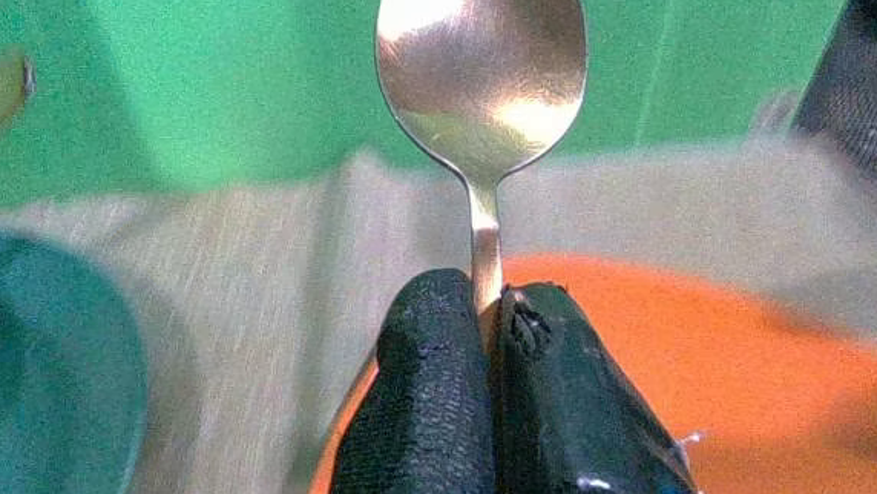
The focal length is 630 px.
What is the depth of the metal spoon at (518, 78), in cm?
12.5
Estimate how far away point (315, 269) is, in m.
0.27
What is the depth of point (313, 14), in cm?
25.3
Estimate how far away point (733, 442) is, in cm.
20.1
